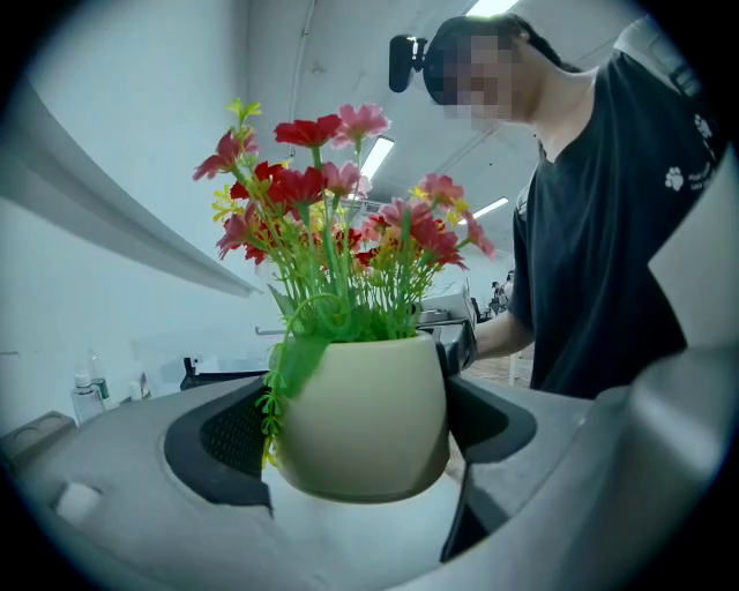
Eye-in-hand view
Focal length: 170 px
Which is farther from the spot the photo was taken from, point (214, 289) or point (395, 179)? point (395, 179)
what is distance of point (222, 316) to the camera 1.4 m
how far behind point (439, 318), depth-wise, is point (365, 215)? 2.9 m
How far from the camera would you say point (252, 269) is? 2.2 m
